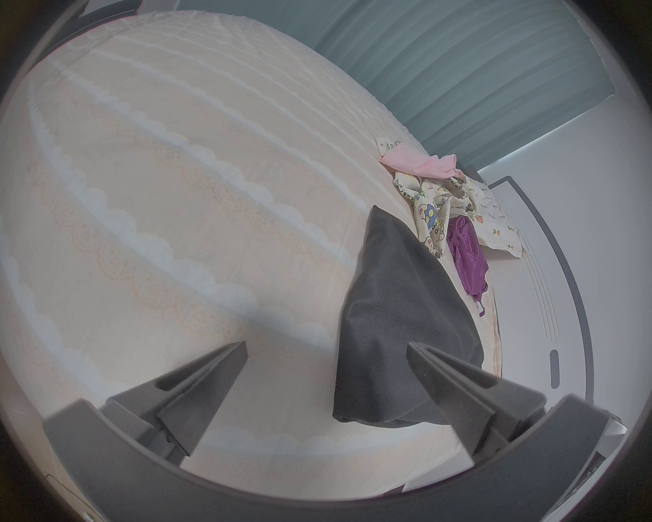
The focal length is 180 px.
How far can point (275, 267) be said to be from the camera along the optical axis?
11.7 cm

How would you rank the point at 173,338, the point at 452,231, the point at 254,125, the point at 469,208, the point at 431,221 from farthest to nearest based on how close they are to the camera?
the point at 452,231
the point at 469,208
the point at 431,221
the point at 254,125
the point at 173,338

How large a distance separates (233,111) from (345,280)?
0.210 metres

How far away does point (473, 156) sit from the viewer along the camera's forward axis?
112.2 centimetres

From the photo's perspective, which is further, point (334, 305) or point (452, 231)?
point (452, 231)

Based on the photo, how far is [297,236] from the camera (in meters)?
0.137

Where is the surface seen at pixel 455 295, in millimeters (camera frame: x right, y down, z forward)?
(180, 47, 208)

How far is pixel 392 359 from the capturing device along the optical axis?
4.79 inches

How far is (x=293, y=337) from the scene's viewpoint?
0.108 metres

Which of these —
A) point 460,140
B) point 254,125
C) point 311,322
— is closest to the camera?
point 311,322

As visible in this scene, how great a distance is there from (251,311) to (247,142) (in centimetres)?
14.9

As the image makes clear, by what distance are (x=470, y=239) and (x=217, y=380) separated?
54.6 centimetres

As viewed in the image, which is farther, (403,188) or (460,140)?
(460,140)

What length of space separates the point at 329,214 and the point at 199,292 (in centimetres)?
12.8

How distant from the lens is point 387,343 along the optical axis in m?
0.127

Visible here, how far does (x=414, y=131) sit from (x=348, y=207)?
1544 mm

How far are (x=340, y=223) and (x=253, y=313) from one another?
115 mm

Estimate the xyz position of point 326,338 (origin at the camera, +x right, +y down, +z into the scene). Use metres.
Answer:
(0.001, 0.056, 0.121)

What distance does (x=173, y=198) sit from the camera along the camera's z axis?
88mm

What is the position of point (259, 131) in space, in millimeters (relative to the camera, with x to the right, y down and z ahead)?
(-68, -135, 150)

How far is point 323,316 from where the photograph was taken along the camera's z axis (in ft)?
0.415

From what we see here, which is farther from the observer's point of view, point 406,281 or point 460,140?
point 460,140

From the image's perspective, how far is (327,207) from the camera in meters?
0.169
